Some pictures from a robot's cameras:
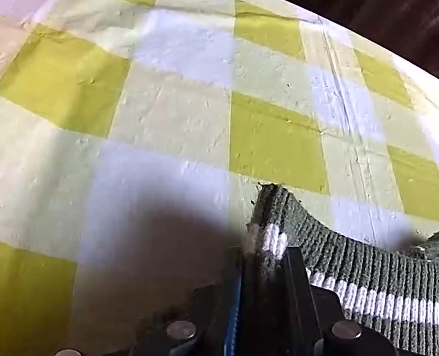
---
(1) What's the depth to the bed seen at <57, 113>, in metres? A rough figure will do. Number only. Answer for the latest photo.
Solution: 0.15
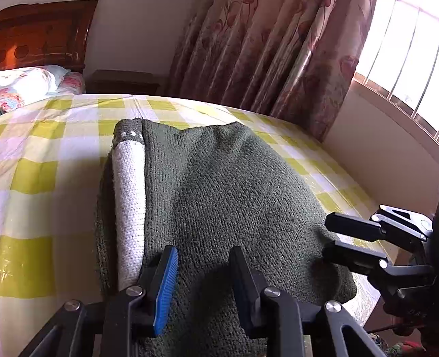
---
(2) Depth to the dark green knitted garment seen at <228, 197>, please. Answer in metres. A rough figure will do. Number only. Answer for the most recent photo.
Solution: 0.17
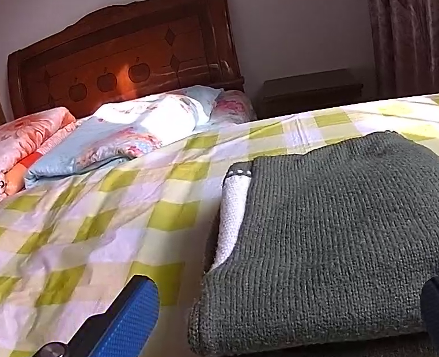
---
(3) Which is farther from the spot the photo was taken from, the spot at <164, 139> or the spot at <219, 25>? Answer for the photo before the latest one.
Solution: spot at <219, 25>
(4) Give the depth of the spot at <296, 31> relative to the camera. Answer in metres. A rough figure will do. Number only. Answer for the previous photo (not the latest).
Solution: 0.60
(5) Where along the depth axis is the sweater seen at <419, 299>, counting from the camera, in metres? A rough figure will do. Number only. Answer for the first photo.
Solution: 0.14
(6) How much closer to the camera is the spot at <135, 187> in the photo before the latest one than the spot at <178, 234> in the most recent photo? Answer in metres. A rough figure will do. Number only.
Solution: 0.24
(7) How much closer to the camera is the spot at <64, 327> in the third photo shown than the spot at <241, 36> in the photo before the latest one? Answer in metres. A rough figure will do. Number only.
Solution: 0.64
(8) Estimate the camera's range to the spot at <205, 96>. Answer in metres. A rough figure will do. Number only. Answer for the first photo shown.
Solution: 0.19
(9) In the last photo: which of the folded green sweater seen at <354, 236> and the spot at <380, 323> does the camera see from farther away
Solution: folded green sweater seen at <354, 236>
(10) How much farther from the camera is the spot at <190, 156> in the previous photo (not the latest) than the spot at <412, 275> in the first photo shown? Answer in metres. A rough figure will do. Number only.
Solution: 0.05
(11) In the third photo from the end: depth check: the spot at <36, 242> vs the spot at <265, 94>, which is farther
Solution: spot at <265, 94>
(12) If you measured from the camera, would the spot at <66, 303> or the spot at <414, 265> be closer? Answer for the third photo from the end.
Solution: spot at <66, 303>
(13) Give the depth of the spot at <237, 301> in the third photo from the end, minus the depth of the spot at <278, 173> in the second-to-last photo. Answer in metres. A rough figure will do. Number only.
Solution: -0.12
